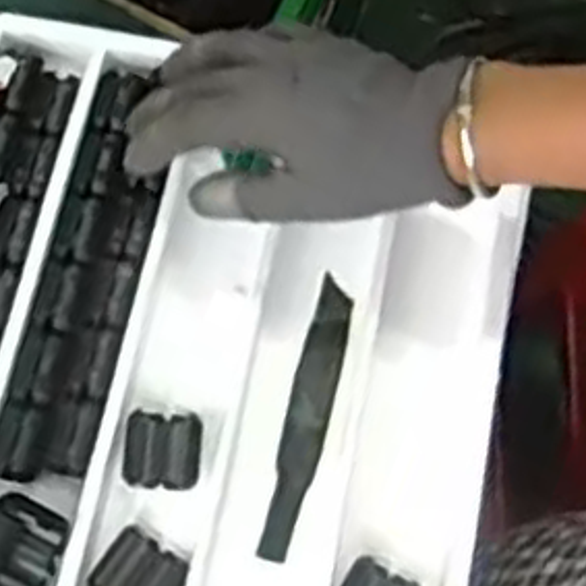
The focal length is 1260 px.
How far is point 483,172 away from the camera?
0.530m

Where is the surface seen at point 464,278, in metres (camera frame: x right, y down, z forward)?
(0.085, -0.008, 0.626)

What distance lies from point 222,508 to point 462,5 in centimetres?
115.6

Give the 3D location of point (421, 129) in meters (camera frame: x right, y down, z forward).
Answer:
(0.054, -0.069, 0.528)

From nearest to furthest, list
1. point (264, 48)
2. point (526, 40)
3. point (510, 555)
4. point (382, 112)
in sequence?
point (382, 112)
point (264, 48)
point (510, 555)
point (526, 40)

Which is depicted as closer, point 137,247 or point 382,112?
point 382,112

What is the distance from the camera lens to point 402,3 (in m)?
1.610

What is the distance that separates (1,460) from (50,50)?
0.716 ft

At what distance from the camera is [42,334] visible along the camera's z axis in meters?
0.609

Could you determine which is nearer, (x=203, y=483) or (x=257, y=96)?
(x=257, y=96)

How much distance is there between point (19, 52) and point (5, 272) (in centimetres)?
12.4

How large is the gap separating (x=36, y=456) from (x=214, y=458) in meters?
0.084

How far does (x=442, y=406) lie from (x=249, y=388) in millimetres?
93

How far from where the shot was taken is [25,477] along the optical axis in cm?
59.8

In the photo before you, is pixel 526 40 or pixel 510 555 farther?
pixel 526 40

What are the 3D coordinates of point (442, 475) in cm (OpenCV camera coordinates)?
(7.0, 8.5, 60.3)

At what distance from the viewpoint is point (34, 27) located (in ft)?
2.157

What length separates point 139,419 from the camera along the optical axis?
60.7 centimetres

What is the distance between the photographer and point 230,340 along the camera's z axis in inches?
24.65

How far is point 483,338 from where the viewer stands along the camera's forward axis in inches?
23.89

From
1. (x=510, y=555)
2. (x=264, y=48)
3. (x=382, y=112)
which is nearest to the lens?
(x=382, y=112)

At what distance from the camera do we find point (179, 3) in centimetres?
127.0

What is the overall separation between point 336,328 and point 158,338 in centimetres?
8.8
